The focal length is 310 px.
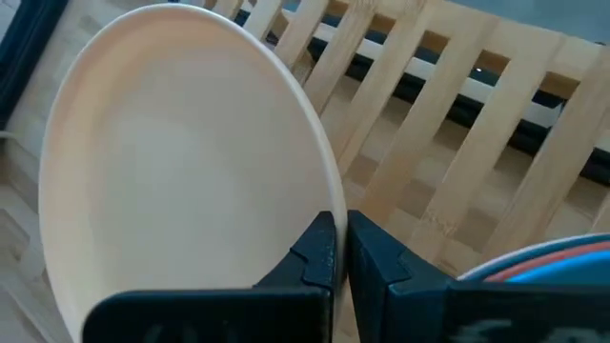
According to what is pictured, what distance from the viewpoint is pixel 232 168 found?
14.3cm

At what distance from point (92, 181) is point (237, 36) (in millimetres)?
128

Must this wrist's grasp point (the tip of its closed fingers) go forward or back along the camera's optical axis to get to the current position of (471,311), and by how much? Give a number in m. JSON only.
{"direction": "back", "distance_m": 0.072}

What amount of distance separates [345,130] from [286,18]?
0.251 feet

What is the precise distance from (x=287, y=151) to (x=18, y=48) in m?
0.651

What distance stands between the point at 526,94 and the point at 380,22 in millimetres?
75

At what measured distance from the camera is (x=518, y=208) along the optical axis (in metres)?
0.124

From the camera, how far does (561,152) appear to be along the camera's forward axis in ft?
0.399

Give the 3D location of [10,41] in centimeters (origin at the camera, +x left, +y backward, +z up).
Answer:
(50.9, -51.9, 22.1)

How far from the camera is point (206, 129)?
0.148 meters

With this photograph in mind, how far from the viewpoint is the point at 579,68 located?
123 mm

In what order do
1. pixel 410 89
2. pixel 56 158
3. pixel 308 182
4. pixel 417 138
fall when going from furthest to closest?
pixel 410 89 > pixel 56 158 > pixel 417 138 > pixel 308 182

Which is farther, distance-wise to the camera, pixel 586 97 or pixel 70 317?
pixel 70 317

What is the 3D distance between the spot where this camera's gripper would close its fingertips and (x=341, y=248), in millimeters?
17

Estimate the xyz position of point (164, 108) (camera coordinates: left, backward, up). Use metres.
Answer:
(0.076, -0.159, 0.033)

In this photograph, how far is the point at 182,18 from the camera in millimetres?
132

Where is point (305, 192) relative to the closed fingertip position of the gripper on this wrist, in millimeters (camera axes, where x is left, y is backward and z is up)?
(13, -10, 11)

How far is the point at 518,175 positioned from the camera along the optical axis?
0.889 feet

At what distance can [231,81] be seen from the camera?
0.134 meters

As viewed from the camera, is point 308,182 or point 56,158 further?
point 56,158

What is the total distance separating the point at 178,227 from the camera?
0.159m

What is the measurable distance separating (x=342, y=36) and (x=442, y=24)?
4.8cm

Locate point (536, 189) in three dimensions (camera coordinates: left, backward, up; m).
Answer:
(-0.090, -0.123, -0.007)

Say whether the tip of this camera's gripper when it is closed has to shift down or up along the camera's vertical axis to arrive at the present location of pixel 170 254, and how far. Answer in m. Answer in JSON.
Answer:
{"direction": "down", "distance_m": 0.025}

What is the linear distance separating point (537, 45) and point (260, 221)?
0.457ft

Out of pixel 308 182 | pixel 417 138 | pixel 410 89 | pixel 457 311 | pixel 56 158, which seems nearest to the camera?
pixel 457 311
